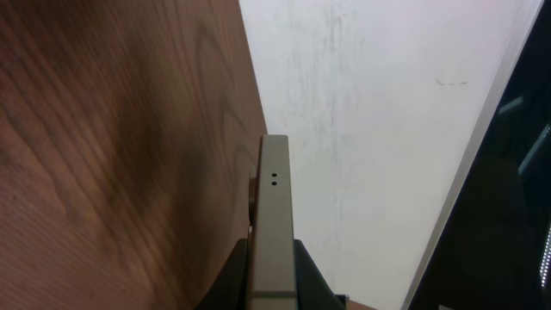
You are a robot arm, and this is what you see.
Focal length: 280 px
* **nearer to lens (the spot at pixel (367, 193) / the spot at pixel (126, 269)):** the spot at pixel (126, 269)
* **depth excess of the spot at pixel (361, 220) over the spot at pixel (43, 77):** 17.8 in
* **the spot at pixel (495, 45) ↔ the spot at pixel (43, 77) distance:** 18.6 in
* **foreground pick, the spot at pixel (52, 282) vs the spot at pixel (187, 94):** the spot at pixel (52, 282)
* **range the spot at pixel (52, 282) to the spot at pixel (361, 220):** 22.9 in
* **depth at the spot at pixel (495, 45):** 13.4 in
